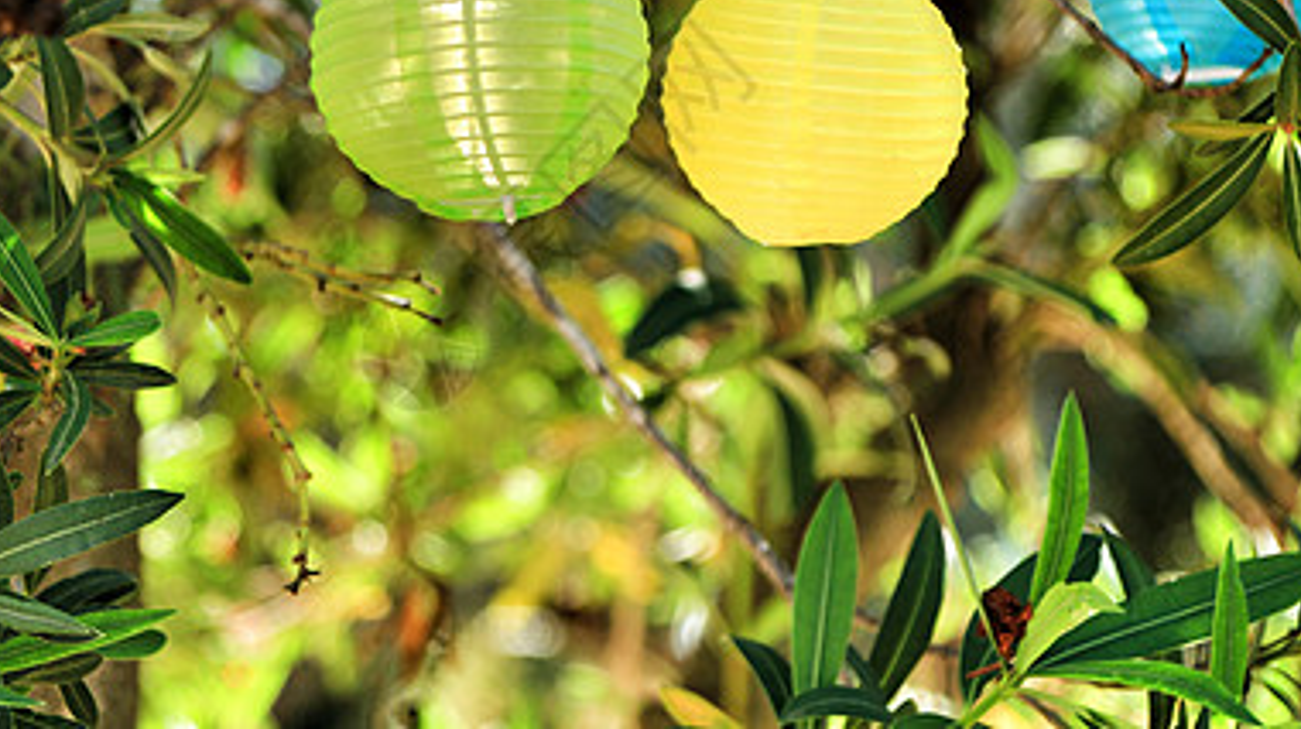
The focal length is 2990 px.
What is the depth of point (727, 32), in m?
0.742
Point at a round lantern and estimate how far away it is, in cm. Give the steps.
Location: (481, 56)
Edge pixels: (316, 32), (645, 80)
Size in the image = √((645 - 316)² + (80 - 32)²) = 332 px
Real size ≈ 7.9 cm
Distance = focal length × real size / size in the image = 2990 × 7.9 / 332 = 71.1 cm
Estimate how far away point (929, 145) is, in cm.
74.6
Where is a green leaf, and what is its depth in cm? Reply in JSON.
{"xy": [66, 532], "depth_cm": 69.4}
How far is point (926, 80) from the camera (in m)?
0.741
